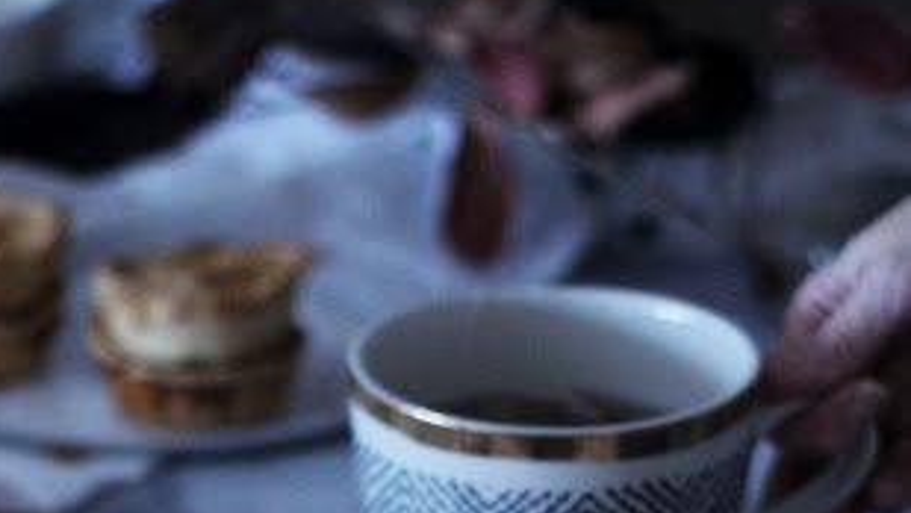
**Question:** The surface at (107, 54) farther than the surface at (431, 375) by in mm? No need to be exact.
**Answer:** 479 mm

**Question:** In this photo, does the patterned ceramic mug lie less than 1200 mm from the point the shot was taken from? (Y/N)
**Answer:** Y

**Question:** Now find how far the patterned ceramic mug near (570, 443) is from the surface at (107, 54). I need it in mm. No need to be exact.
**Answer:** 604 mm

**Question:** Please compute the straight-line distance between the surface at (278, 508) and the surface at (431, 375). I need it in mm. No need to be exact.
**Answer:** 133 mm

